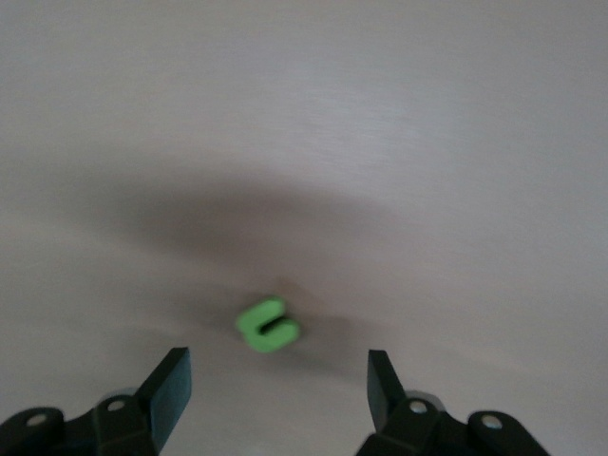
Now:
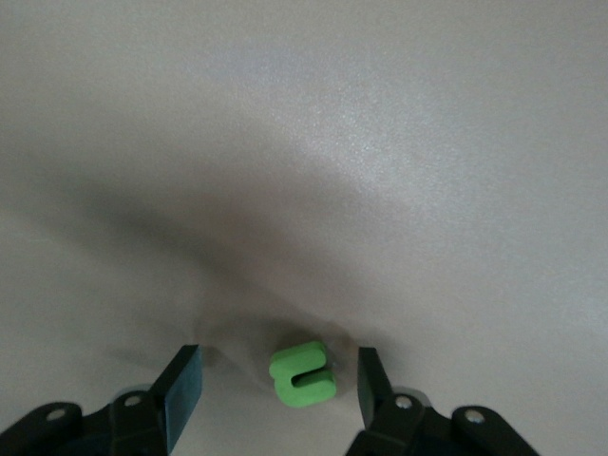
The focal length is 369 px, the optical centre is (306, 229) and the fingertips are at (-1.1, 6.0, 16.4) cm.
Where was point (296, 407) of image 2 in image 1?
[266, 351]
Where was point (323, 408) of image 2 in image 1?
[289, 349]
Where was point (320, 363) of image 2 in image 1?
[279, 312]
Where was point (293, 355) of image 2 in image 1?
[255, 309]
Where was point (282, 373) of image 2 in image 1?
[249, 326]
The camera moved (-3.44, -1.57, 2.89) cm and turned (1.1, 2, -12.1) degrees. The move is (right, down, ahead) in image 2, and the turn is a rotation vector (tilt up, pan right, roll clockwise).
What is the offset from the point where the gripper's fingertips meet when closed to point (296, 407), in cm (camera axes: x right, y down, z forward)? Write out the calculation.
Same point in image 1: (266, 351)
Lens distortion: small
Corrected for the turn = (266, 351) rotated by (-1.1, -2, 12.1) degrees = (227, 347)
Disparity in x = 227 - 296 = -69 px
Pixels from centre = 227 - 306 = -79 px
Depth = (focal length * move right - pixels from centre * move ahead) / disparity = (369 * (-3.44) - (-79) * 2.89) / (-69) = (-1269.36 - (-228.31)) / (-69) = -1041.05 / (-69) = 15.1 cm
Right of the camera = (x - centre x) * depth / focal length = (296 - 306) * 15.1 / 369 = -0.4 cm
Down from the camera = (y - centre y) * depth / focal length = (407 - 229) * 15.1 / 369 = 7.3 cm
Offset = (right, down, depth) - fingertips = (-0.4, 7.3, 15.1) - (-1.1, 6.0, 16.4) = (0.7, 1.3, -1.3) cm
Between the fingers? maybe
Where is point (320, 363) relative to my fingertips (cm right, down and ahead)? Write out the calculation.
Same point in image 1: (279, 312)
Lens distortion: small
Corrected for the turn = (279, 312) rotated by (-1.1, -2, 12.1) degrees = (248, 311)
Disparity in x = 248 - 320 = -72 px
Pixels from centre = 248 - 306 = -58 px
Depth = (focal length * move right - pixels from centre * move ahead) / disparity = (369 * (-3.44) - (-58) * 2.89) / (-72) = (-1269.36 - (-167.62)) / (-72) = -1101.74 / (-72) = 15.3 cm
Right of the camera = (x - centre x) * depth / focal length = (320 - 306) * 15.3 / 369 = 0.6 cm
Down from the camera = (y - centre y) * depth / focal length = (363 - 229) * 15.3 / 369 = 5.6 cm
Offset = (right, down, depth) - fingertips = (0.6, 5.6, 15.3) - (-1.1, 6.0, 16.4) = (1.7, -0.4, -1.1) cm
Between the fingers? yes
